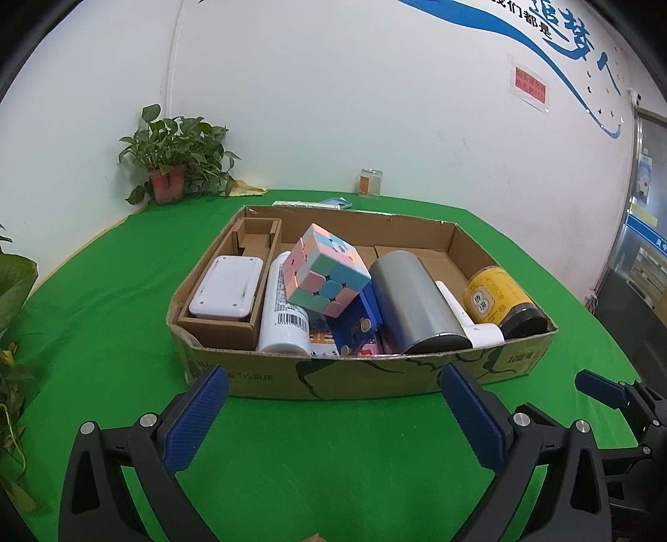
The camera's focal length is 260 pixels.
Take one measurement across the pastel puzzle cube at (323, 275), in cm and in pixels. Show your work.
True size ≈ 8.1 cm
Edges: (290, 253), (356, 297)
Apparent size = √((356 − 290)² + (297 − 253)²) = 79 px
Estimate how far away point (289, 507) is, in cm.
14.9
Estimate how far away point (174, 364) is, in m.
0.254
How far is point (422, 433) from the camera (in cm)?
21.3
